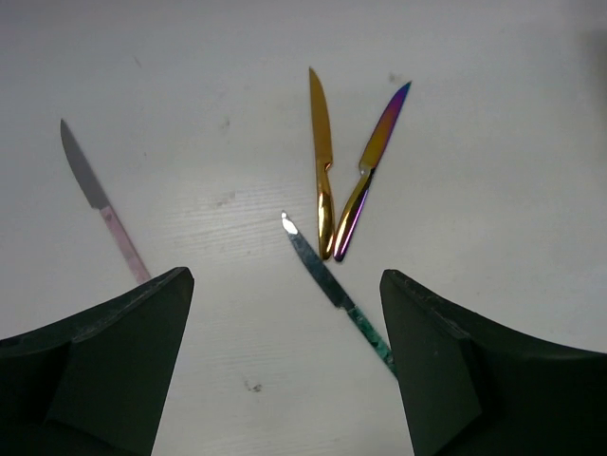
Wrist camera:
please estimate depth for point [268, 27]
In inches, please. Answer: Approximately 16.9 in.
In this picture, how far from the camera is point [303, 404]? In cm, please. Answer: Approximately 34.3 cm.
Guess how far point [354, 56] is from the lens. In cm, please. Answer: Approximately 41.8 cm.
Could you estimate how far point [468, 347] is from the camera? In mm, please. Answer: Approximately 74 mm.
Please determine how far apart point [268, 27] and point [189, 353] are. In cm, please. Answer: Approximately 37.0 cm.
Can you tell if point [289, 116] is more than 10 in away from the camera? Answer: Yes.
